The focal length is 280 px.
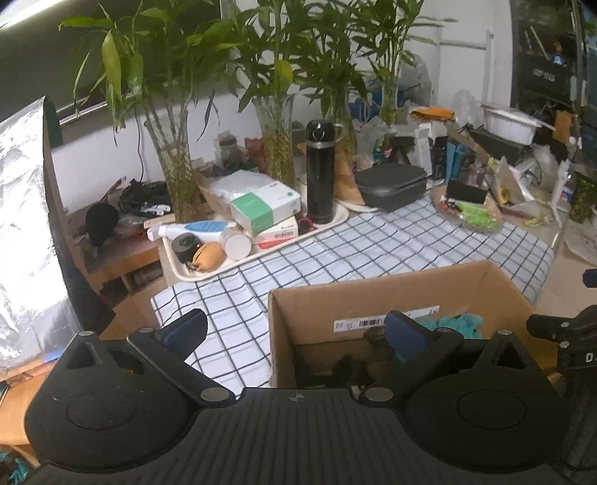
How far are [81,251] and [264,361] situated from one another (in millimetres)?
742

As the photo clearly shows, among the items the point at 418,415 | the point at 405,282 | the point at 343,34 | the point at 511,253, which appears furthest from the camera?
the point at 343,34

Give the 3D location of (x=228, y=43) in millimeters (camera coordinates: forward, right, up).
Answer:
(413, -130, 394)

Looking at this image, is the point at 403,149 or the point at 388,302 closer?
the point at 388,302

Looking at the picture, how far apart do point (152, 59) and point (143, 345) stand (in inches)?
22.89

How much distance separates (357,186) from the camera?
679mm

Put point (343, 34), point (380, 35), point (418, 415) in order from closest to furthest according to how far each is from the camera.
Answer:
point (418, 415), point (343, 34), point (380, 35)

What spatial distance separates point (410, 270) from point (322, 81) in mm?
533

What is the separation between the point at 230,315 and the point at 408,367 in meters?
0.411

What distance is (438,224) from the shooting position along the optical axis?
25.21 inches

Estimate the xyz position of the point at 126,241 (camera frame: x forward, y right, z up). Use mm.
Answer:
(774, -548, 23)

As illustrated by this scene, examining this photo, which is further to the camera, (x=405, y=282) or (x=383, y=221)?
(x=383, y=221)

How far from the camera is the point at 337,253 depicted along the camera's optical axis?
57.4 centimetres

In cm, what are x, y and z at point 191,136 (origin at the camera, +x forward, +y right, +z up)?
(100.3, -42.3, 45.5)

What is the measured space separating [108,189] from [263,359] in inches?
38.94

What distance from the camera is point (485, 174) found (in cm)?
69.6

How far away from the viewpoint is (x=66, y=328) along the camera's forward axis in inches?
14.39

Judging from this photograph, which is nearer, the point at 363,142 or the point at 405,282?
the point at 405,282

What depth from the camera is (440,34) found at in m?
1.003

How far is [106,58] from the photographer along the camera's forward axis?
0.295 metres

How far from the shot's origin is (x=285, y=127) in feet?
2.077

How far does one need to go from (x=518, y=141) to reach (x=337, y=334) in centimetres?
92.8

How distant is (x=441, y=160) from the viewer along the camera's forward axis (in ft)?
2.603
